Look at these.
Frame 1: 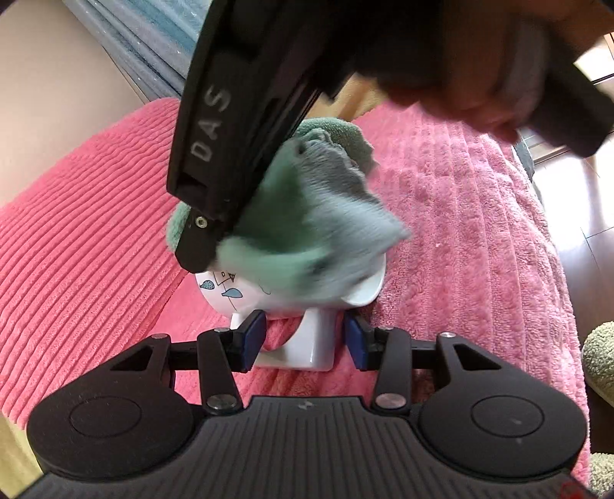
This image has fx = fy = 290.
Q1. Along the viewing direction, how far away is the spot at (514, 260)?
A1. The picture puts the spot at (514, 260) at a depth of 134 mm.

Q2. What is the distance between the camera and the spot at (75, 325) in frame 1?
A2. Seen from the camera, the spot at (75, 325) in frame 1 lies at a depth of 324 mm.

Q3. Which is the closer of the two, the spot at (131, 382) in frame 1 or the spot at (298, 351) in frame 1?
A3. For the spot at (131, 382) in frame 1 versus the spot at (298, 351) in frame 1, closer to the camera is the spot at (131, 382) in frame 1.

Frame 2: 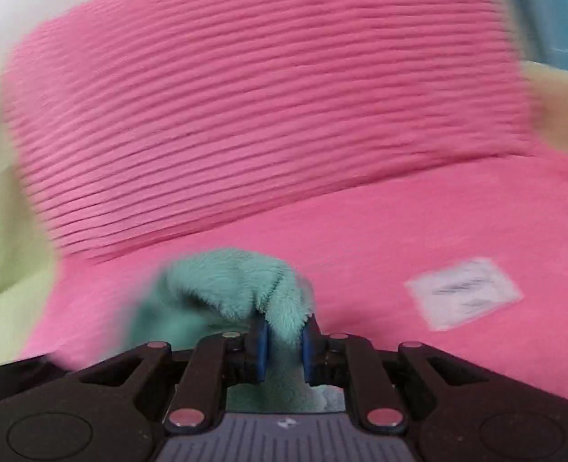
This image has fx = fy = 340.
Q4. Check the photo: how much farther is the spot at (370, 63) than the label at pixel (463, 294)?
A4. Along the depth axis, the spot at (370, 63) lies beyond the label at pixel (463, 294) by 169 mm.

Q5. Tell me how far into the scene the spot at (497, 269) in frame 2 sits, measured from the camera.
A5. From where the picture was taken, the spot at (497, 269) in frame 2 is about 264 mm away.

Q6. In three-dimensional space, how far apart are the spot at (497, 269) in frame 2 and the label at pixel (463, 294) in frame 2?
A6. Taking depth into account, the spot at (497, 269) in frame 2 and the label at pixel (463, 294) in frame 2 are 47 mm apart.

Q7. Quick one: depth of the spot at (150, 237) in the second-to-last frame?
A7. As far as I can tell, the spot at (150, 237) in the second-to-last frame is 458 mm from the camera.

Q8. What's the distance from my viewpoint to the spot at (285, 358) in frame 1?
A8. The z-distance from the camera to the spot at (285, 358) in frame 1 is 133 mm.

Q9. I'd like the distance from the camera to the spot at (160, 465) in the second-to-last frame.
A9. As far as I can tell, the spot at (160, 465) in the second-to-last frame is 38 mm from the camera.

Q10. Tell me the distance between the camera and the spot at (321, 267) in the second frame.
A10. Seen from the camera, the spot at (321, 267) in the second frame lies at a depth of 351 mm.

